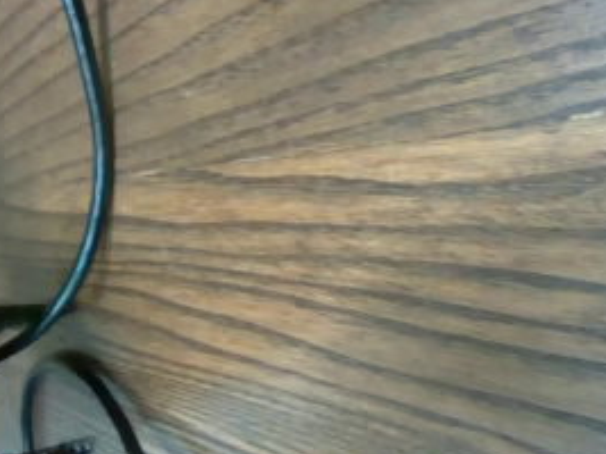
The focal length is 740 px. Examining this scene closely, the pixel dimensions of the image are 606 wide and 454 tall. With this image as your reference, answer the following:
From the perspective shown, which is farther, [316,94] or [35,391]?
[35,391]

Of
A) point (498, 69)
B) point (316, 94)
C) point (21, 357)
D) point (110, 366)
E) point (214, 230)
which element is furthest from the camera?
point (21, 357)

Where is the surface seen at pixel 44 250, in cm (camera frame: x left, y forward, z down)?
(8.7, 24.5, 0.8)

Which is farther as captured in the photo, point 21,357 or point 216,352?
point 21,357

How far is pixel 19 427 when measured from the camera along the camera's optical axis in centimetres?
33.0

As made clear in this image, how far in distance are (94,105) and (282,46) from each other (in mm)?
72

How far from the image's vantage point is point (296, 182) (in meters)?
0.14

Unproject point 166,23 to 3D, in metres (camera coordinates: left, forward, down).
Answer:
(0.029, 0.159, -0.043)

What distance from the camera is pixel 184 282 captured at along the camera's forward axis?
0.18 m

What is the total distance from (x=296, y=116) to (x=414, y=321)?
0.141 ft

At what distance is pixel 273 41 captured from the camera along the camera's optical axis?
0.446ft

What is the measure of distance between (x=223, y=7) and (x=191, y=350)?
0.291 feet

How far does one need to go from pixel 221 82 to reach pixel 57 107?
7.8 centimetres

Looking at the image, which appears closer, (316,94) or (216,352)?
(316,94)

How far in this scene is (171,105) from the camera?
0.545ft

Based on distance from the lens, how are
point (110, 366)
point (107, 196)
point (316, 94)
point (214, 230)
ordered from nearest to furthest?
point (316, 94) → point (214, 230) → point (107, 196) → point (110, 366)

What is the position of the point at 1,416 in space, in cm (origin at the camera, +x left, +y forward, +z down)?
(14.6, 34.7, 9.2)

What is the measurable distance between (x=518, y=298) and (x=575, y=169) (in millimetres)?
22

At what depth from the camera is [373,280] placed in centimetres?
13.3

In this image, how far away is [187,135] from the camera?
6.48 inches

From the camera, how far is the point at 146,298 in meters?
0.20

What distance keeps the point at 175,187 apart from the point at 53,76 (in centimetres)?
6.0

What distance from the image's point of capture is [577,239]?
102 millimetres
